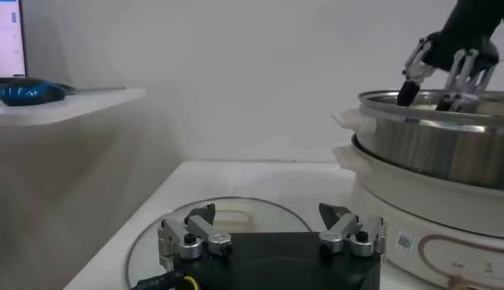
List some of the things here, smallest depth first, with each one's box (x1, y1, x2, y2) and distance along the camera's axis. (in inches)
stainless steel steamer: [355, 91, 504, 189], 10.3 in
white electric cooker: [334, 91, 504, 289], 11.2 in
blue computer mouse: [0, 78, 68, 106], 14.3 in

